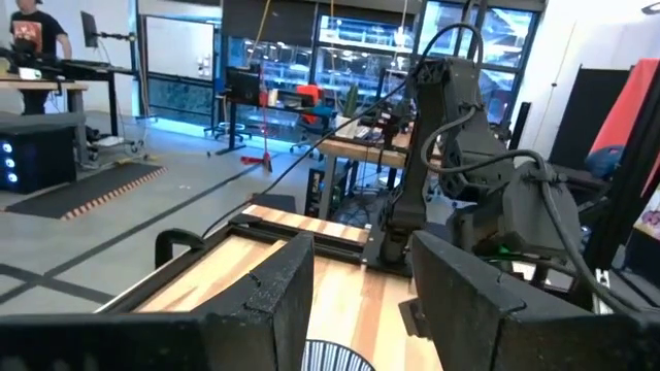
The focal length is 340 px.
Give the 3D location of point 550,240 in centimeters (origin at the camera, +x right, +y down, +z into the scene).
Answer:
(18.5, 4.4, 28.2)

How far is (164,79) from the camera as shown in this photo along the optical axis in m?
5.11

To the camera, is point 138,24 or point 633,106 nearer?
point 633,106

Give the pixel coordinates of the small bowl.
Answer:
(335, 360)

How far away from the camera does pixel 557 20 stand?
4269mm

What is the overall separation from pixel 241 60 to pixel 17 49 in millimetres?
2564

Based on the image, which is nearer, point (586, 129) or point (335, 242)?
point (335, 242)

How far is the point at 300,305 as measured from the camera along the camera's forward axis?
0.260 ft

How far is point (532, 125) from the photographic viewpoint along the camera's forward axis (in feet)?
15.15

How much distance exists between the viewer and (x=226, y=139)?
17.059ft

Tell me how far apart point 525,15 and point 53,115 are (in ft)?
18.75

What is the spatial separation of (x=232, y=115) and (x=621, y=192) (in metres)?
4.68

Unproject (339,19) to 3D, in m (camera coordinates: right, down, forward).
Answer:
(0.092, -2.376, 4.645)

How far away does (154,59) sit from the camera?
500.7cm

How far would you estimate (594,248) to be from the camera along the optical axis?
1.978ft

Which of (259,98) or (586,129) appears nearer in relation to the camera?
(586,129)

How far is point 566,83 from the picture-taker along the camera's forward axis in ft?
14.06

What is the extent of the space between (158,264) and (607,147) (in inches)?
142.64
